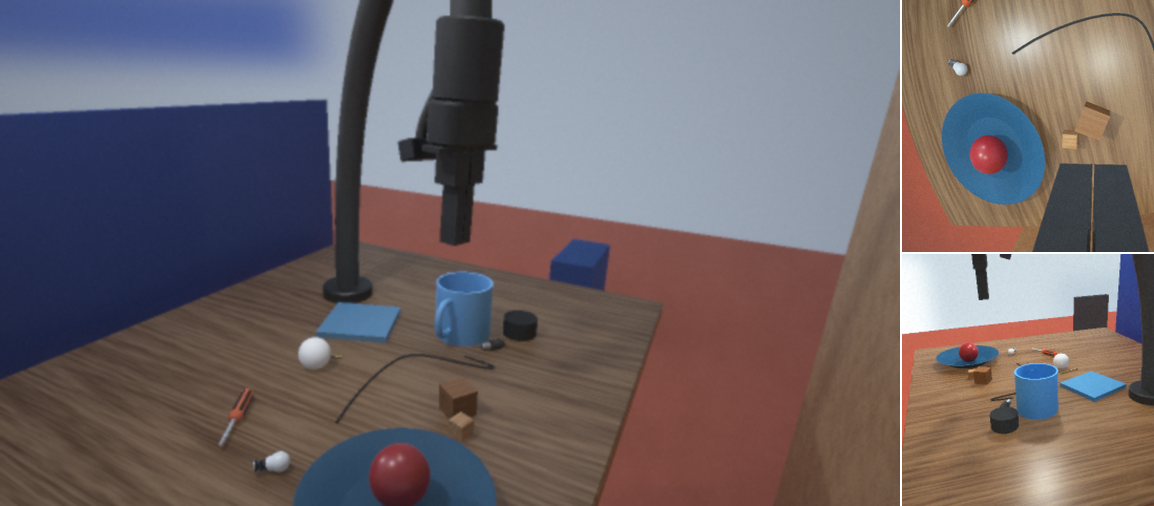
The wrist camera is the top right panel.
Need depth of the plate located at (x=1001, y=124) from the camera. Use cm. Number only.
33.3
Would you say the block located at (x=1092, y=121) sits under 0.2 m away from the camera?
No
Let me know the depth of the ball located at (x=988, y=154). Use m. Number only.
0.294
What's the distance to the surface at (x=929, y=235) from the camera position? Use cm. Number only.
215.3
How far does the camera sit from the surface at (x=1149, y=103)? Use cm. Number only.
25.5
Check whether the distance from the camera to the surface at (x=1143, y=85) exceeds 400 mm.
No
